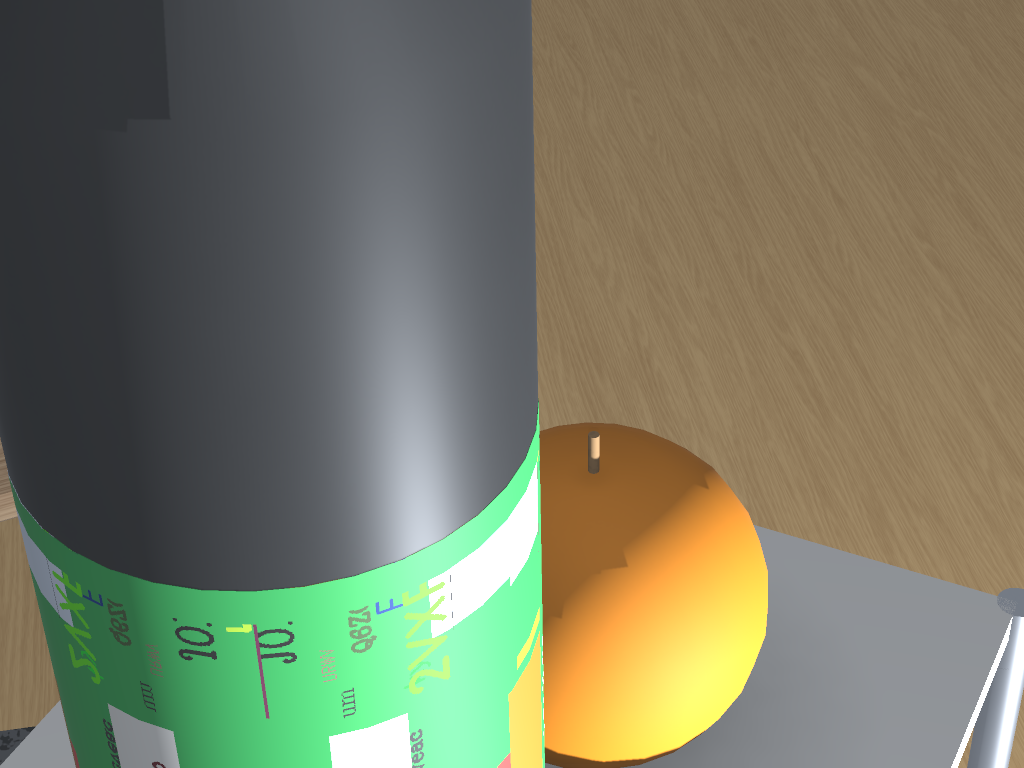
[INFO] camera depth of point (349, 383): 27.0 cm
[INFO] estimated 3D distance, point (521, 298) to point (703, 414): 225.8 cm
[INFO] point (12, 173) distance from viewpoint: 25.3 cm
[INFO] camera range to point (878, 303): 272.9 cm
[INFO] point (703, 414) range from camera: 253.6 cm
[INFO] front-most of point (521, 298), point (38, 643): point (521, 298)
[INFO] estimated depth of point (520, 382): 30.1 cm
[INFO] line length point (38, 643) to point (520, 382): 202.0 cm
